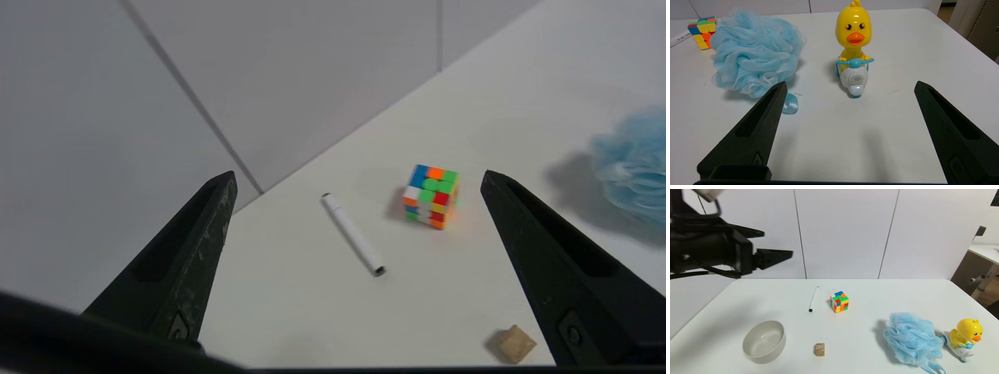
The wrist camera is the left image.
1. Could you estimate how far the multicoloured puzzle cube at column 430, row 196 is from the camera? (Unit: m)
0.412 m.
2. Would the multicoloured puzzle cube at column 430, row 196 make it through a 0.1 m-wide passage?
Yep.
3. distance camera the white pen at column 353, row 234
(Unit: m)
0.470 m.
4. So how far is the white pen at column 353, row 234 from the multicoloured puzzle cube at column 430, row 196? (Unit: m)
0.121 m.
